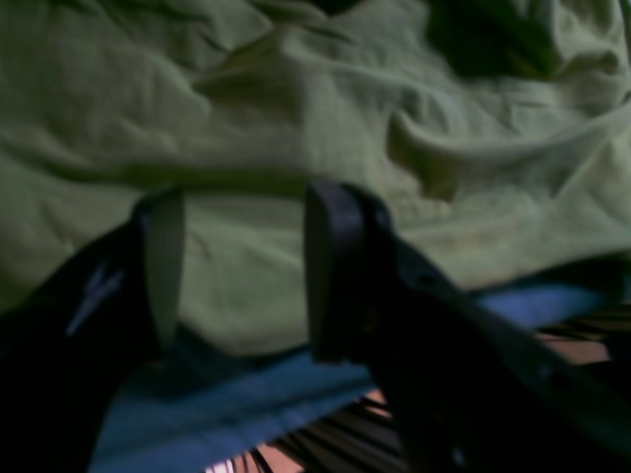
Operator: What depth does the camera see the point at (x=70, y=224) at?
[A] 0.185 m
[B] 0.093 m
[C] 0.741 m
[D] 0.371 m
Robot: [A]
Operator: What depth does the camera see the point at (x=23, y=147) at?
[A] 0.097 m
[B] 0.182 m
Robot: [B]
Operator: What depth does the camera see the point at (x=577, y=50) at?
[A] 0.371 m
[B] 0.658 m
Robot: [A]
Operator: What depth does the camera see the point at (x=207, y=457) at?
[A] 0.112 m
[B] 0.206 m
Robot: [B]
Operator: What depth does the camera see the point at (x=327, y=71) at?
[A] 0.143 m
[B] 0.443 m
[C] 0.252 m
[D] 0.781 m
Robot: [C]
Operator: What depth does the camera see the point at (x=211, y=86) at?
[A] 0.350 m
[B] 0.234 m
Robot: [B]
